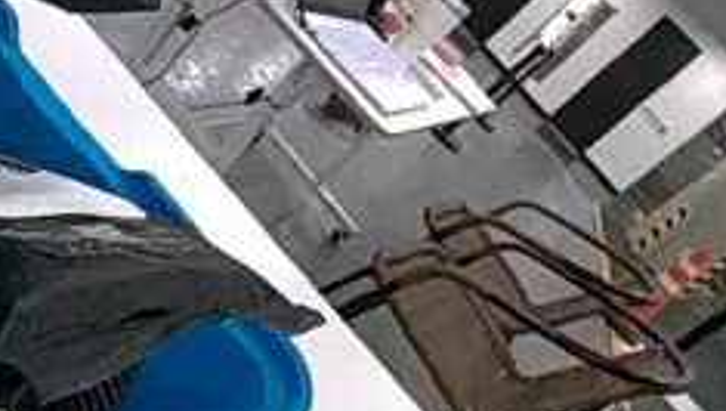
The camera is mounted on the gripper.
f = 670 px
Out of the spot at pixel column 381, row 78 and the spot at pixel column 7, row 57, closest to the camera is the spot at pixel column 7, row 57.
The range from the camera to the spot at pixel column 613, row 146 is 8.80 m.
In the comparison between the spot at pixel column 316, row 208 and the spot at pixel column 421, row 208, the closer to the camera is the spot at pixel column 316, row 208.
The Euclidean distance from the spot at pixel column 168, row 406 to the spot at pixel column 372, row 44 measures 1.20 m.
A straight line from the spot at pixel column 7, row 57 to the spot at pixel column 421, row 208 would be 3.07 m long.
